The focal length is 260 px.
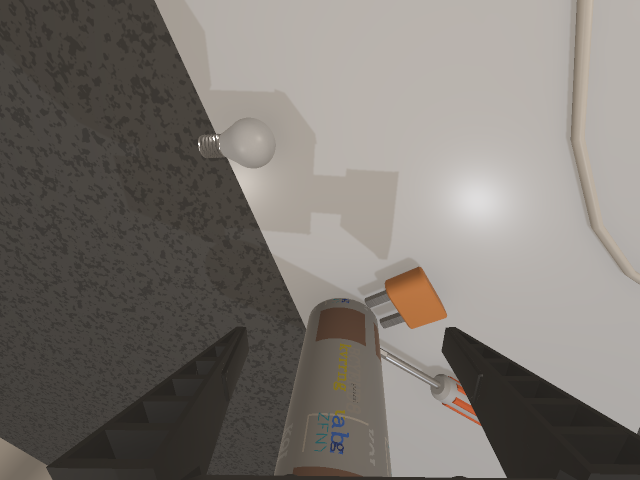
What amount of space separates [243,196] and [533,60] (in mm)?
158

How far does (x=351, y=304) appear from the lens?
0.179 meters

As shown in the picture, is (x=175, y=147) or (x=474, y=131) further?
(x=175, y=147)

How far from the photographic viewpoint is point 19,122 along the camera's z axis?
0.156 metres

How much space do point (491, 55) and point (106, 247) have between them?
0.268 metres

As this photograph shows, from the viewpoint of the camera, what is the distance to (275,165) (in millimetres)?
148

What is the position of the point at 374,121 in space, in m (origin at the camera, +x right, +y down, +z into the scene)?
(0.028, -0.061, 0.131)

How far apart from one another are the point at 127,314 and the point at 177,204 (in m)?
0.136

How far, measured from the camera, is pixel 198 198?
0.166 metres

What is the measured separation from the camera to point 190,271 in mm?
197

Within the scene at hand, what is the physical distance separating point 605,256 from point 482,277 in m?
0.065

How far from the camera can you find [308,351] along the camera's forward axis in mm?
154

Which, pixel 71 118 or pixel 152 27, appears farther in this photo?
pixel 71 118

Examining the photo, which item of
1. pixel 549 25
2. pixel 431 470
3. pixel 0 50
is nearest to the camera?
pixel 549 25

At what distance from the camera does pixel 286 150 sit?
0.144m

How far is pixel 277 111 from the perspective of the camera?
0.441 feet

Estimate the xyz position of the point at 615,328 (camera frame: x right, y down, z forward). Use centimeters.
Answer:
(19.9, 6.0, 17.2)
